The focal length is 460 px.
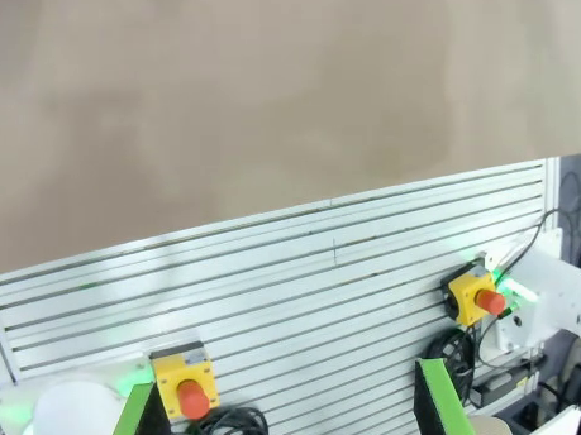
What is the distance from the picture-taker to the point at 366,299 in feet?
2.32

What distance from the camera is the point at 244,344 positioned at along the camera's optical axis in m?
0.64

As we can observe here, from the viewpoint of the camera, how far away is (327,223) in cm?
64.9

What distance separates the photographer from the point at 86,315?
1.778ft

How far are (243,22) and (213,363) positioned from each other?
0.45m

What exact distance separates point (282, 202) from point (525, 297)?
0.54 metres

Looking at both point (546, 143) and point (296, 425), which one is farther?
point (296, 425)

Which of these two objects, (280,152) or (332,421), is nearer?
(280,152)

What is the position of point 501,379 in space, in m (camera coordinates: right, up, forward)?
(0.446, -0.334, 0.853)

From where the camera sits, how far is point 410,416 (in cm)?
81.3

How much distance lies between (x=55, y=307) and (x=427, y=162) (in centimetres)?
49.3

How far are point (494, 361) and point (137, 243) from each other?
0.73m

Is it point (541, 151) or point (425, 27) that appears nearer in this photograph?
point (425, 27)

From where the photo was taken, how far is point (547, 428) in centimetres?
88.6

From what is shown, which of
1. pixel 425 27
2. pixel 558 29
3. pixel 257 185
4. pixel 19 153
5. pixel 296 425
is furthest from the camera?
pixel 296 425

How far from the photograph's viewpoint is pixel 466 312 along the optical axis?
0.72 metres

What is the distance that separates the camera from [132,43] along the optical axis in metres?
0.38

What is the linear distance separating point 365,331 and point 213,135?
1.438 ft

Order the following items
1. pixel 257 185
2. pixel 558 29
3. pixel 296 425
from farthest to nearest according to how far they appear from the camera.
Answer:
pixel 296 425 → pixel 558 29 → pixel 257 185

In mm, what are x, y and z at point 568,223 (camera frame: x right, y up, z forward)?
(1409, -5, 2042)

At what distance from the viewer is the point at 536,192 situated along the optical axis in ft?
2.68

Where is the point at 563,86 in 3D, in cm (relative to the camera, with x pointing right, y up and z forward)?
(41.9, 20.9, 60.4)

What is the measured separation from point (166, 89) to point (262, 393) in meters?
0.48
